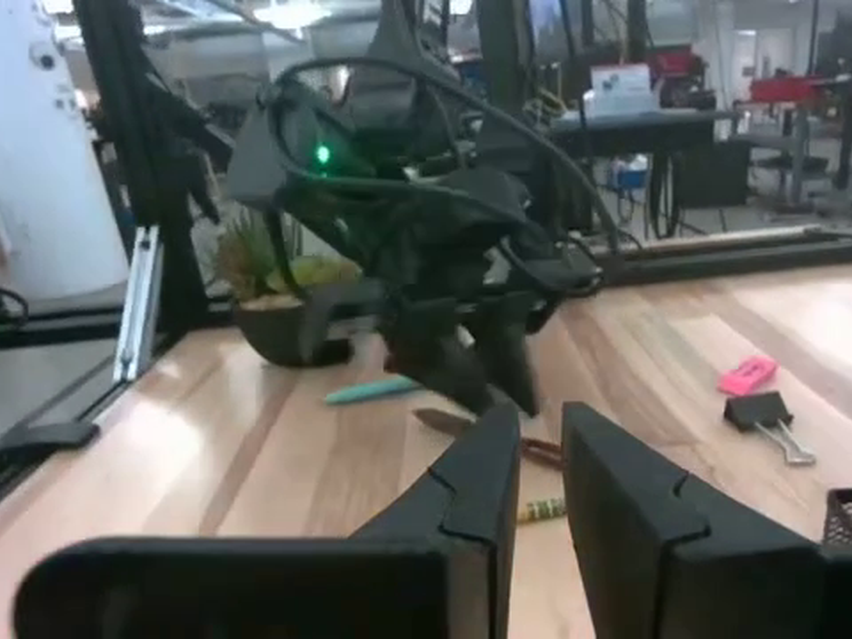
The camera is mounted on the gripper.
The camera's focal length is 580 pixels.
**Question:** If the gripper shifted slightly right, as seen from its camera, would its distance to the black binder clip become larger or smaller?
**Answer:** smaller

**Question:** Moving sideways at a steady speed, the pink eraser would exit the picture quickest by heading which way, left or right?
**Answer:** right

